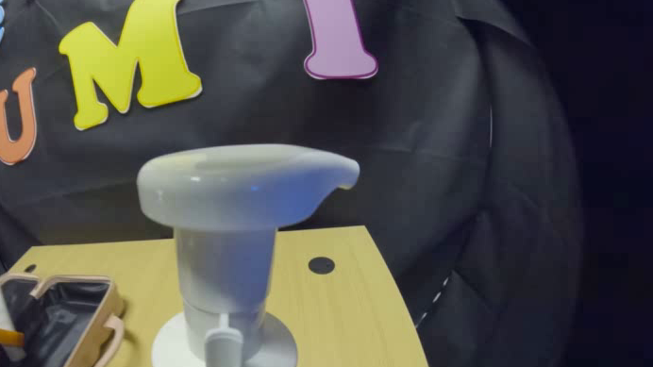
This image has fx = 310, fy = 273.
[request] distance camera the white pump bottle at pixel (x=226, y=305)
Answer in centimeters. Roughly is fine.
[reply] ~6 centimeters.
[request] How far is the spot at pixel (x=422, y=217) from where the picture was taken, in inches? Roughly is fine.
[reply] ~32 inches.
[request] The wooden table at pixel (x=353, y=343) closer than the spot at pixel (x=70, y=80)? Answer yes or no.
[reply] Yes.
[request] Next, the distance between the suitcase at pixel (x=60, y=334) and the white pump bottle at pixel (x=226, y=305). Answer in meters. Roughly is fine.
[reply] ~0.59 meters.
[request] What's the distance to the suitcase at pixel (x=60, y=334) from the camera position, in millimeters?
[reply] ~342 millimeters.
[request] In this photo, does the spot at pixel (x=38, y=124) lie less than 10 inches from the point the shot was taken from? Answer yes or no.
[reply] No.
